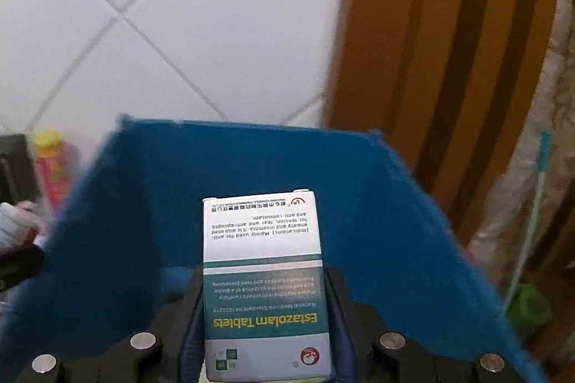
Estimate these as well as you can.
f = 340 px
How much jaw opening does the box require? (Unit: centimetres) 4
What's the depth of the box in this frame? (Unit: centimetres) 10
